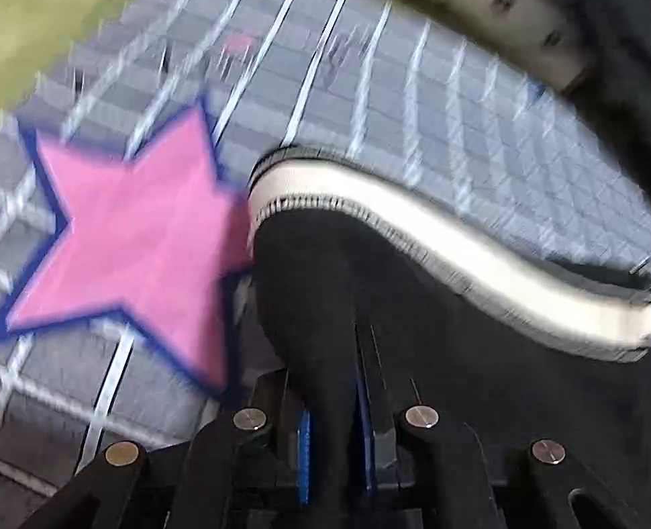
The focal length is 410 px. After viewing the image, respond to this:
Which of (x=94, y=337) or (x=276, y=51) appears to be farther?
(x=276, y=51)

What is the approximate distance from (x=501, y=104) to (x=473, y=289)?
25.8 centimetres

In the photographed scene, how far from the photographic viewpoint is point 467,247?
0.190 meters

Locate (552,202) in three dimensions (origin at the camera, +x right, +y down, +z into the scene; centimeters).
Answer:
(19.7, -5.1, 31.9)

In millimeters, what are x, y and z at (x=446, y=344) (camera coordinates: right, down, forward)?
(54, 36, 177)

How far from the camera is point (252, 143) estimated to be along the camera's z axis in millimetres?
231

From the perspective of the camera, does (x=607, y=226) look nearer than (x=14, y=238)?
No

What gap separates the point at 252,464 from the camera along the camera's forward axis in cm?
7.3

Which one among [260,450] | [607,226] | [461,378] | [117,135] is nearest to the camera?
[260,450]

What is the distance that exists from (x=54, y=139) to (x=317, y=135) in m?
0.160

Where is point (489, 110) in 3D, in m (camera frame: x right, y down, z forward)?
(0.154, -0.143, 0.347)

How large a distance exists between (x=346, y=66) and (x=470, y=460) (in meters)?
0.309

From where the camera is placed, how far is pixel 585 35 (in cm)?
38.9

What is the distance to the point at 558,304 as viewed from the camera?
206mm

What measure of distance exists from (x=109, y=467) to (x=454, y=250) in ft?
0.540

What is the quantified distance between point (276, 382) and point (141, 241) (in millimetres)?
116

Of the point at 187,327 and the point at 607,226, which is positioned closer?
the point at 187,327

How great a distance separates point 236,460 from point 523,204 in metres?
0.300

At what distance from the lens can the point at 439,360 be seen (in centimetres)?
17.4

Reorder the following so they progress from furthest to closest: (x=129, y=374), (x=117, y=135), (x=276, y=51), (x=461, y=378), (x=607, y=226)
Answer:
(x=607, y=226)
(x=276, y=51)
(x=117, y=135)
(x=461, y=378)
(x=129, y=374)

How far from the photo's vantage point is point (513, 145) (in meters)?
0.338

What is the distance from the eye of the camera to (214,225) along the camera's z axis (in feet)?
0.649

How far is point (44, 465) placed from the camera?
0.116 m
